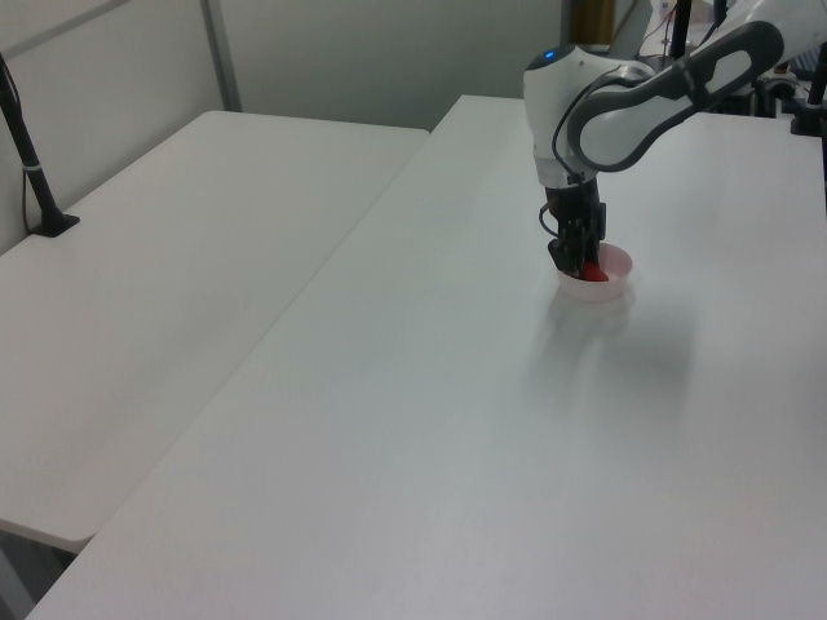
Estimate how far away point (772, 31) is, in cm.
85.6
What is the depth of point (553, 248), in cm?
114.8
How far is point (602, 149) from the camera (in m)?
0.955
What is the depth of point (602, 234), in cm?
122.5
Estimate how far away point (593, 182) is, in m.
1.121
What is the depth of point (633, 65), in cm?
102.1
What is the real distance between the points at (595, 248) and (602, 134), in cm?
30.0
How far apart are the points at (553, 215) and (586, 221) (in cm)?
5.8
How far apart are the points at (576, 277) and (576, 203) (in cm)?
12.7
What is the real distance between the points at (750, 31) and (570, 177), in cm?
30.3
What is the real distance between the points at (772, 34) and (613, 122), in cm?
18.8
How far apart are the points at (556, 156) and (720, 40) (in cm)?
26.7
